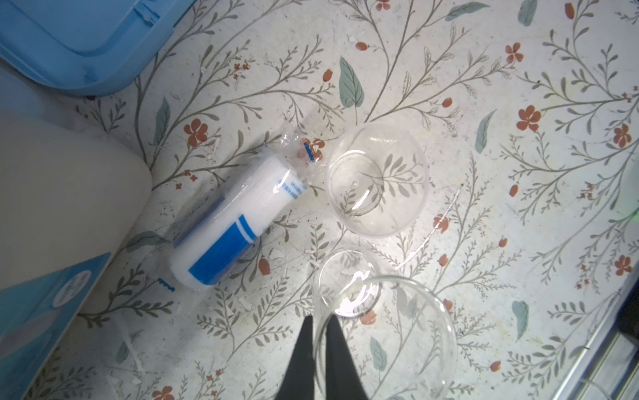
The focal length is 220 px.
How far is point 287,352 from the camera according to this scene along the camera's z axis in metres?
0.153

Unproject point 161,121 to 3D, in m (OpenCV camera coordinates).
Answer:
(-0.103, -0.047, 0.145)

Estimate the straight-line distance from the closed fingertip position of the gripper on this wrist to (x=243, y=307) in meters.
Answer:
0.077

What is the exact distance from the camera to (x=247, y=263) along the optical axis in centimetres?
15.0

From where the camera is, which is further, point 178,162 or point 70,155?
point 178,162

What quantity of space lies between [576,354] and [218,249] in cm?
26.8

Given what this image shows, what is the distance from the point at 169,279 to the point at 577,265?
0.295 metres

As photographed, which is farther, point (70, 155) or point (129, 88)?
point (129, 88)

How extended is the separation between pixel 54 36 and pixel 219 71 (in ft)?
0.311

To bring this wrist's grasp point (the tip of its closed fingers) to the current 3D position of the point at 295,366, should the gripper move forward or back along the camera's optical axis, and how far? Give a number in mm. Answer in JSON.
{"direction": "back", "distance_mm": 27}

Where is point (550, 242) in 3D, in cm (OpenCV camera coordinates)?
(17.3, 3.0, 16.8)

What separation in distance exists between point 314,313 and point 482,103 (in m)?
0.185

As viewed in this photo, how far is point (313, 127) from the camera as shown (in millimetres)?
153

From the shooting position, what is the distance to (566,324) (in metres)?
0.169

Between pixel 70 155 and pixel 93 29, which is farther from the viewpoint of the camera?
pixel 93 29

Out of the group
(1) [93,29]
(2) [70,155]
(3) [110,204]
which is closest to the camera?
(2) [70,155]

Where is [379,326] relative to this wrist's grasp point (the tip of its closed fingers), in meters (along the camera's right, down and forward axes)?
(0.045, 0.038, 0.074)

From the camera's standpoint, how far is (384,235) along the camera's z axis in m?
0.158

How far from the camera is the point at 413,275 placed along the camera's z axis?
0.160 m

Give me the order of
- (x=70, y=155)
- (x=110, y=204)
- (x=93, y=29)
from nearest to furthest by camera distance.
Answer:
(x=70, y=155)
(x=110, y=204)
(x=93, y=29)

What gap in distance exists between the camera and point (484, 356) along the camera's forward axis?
164mm

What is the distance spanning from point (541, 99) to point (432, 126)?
0.087m

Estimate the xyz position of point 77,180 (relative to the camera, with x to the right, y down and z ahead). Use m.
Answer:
(-0.099, -0.008, 0.091)

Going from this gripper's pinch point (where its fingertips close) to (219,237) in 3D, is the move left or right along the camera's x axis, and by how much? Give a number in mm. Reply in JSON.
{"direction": "left", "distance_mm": 53}

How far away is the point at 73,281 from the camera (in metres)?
0.112

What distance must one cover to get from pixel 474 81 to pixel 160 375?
0.940 ft

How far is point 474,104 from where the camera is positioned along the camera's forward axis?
0.162 meters
